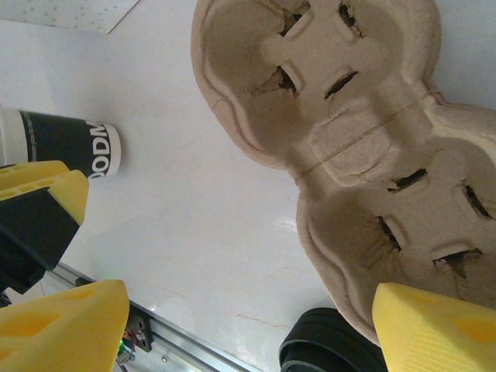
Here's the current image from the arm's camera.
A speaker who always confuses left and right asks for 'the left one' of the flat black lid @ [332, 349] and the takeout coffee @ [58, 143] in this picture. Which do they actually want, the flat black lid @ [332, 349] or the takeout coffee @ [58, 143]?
the flat black lid
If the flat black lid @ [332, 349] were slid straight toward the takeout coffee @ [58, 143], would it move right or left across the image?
left
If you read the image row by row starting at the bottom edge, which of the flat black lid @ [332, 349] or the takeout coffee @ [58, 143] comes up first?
the flat black lid
